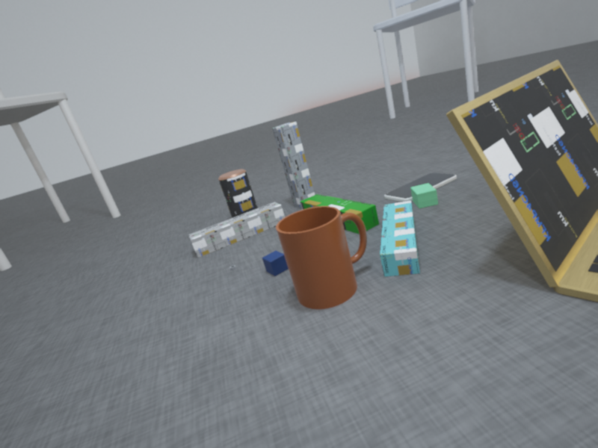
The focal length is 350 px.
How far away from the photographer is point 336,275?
0.415m

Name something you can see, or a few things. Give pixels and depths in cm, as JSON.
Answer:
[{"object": "block", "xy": [424, 196], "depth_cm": 62.8}, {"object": "mug", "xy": [321, 255], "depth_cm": 40.2}, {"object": "box", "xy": [294, 162], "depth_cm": 78.2}]

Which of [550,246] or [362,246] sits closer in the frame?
[550,246]

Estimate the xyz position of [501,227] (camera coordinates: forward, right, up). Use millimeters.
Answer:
(498, 291, -5)

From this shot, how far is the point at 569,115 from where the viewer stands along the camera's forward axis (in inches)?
19.03

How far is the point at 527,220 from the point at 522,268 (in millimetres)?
78

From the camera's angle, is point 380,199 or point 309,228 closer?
point 309,228

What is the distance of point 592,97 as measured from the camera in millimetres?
1096

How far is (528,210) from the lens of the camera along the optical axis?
35.8 centimetres

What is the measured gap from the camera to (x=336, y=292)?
42.1cm

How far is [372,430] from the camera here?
0.266m

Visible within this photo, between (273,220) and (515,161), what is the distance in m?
0.474

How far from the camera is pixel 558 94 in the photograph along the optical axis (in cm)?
48.7

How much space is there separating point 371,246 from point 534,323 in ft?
0.838

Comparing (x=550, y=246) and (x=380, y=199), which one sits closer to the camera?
(x=550, y=246)

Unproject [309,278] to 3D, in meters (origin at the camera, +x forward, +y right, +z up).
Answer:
(0.415, 0.012, -0.065)

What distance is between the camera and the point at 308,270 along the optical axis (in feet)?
1.347

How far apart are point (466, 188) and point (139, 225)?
93.6 centimetres
